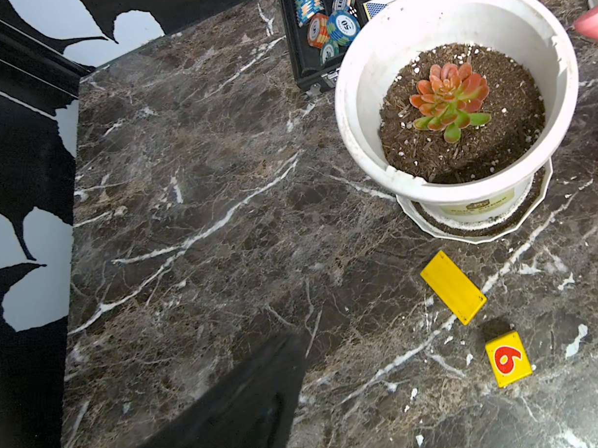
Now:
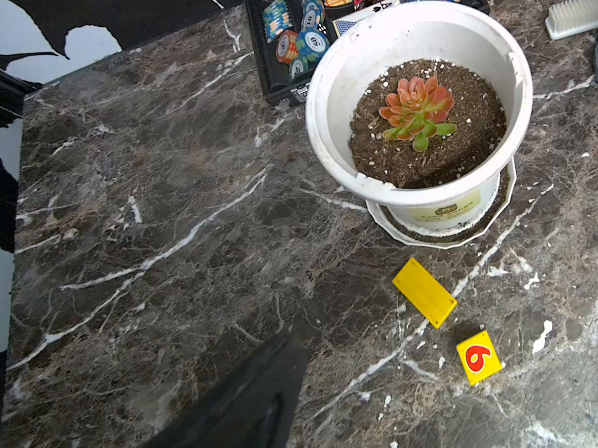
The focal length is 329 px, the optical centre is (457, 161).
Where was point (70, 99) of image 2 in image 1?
[119, 82]
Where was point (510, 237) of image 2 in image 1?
[544, 234]
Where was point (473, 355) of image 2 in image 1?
[502, 356]
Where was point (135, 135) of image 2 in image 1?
[176, 118]
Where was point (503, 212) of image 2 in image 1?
[537, 207]
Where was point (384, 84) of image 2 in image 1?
[415, 70]
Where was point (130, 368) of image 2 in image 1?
[173, 341]
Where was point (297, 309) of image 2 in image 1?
[326, 295]
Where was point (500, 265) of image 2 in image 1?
[532, 263]
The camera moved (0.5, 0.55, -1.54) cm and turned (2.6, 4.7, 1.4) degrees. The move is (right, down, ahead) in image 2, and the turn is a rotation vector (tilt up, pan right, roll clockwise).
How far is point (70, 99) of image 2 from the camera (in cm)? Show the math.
In image 1: (119, 82)
Lens distortion: small
With the camera's turn undone = (119, 82) rotated by (-2.6, -4.7, -1.4) degrees = (60, 100)
Disparity in x = 60 - 70 = -10 px
Pixels from centre = 60 - 457 = -397 px
Depth = (focal length * move right - pixels from centre * move ahead) / disparity = (329 * 0.5 - (-397) * (-1.54)) / (-10) = (164.5 - 611.38) / (-10) = -446.88 / (-10) = 44.7 cm
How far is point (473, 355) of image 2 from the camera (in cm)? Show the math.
In image 1: (502, 356)
Lens distortion: small, but non-square pixels can throw off triangulation
Estimated depth: about 27.0 cm
